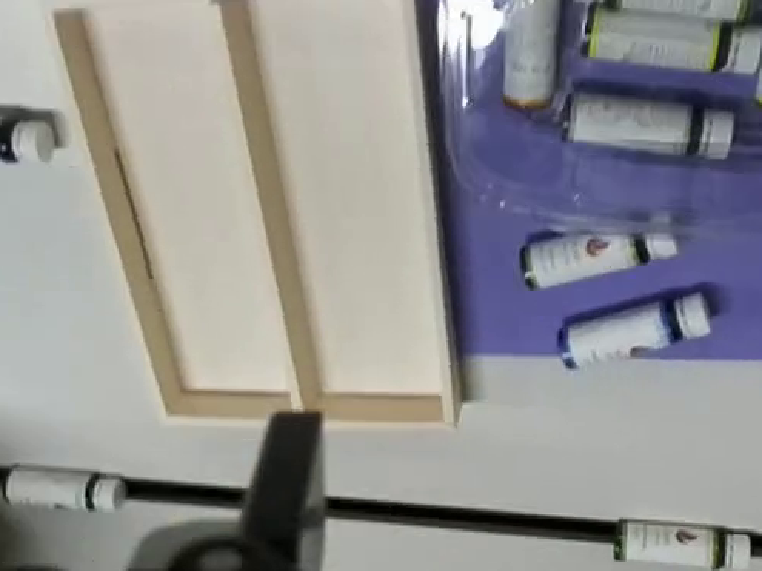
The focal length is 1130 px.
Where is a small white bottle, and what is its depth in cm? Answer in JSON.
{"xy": [630, 333], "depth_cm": 58.8}
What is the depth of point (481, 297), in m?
0.617
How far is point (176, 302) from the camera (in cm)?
65.4
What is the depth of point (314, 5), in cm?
54.7
